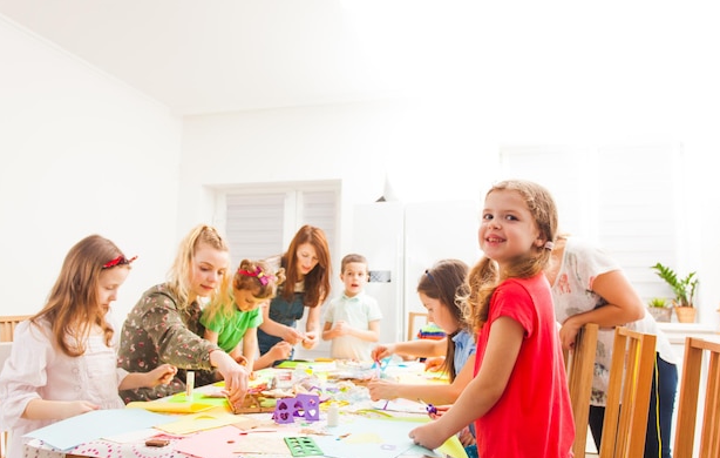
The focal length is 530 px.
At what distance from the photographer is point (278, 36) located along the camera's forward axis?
372 cm

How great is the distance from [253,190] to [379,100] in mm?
1528

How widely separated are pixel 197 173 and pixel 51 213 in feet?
5.13

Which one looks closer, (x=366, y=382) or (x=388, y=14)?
(x=366, y=382)

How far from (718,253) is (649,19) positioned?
1.82 metres

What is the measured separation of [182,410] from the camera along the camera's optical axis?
1495 millimetres

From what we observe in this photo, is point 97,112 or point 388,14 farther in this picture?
point 97,112

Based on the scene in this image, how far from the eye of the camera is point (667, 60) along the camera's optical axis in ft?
12.2

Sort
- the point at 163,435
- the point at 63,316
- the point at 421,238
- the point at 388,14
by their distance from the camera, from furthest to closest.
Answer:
the point at 421,238 → the point at 388,14 → the point at 63,316 → the point at 163,435

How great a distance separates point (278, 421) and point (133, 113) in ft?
13.4

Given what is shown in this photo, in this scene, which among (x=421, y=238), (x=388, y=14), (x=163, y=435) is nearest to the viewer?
(x=163, y=435)

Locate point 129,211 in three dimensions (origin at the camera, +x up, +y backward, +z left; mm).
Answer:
(150, -4724, 2035)

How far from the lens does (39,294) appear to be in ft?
12.5

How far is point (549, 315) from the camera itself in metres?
1.26

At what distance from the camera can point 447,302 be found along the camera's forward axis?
1.85 meters

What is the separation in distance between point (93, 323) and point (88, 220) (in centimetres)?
275

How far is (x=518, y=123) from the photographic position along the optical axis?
4.50m

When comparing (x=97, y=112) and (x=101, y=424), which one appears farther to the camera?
(x=97, y=112)

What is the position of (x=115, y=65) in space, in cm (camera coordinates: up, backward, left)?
(130, -426, 195)

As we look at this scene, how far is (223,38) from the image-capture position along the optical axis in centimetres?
375

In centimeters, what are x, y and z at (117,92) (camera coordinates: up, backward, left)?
(117, -458, 207)

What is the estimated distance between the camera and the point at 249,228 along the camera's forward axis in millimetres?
5263

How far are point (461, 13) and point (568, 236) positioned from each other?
193 centimetres
